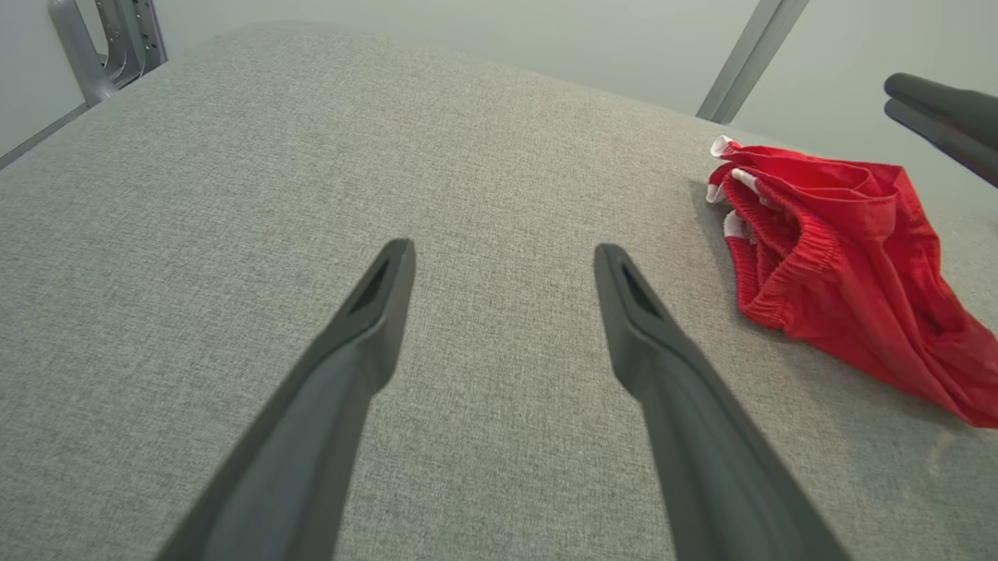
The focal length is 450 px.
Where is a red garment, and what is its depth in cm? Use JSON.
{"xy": [834, 244], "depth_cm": 23.4}
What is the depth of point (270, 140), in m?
0.291
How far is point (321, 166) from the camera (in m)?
0.281
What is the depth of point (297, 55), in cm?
38.0
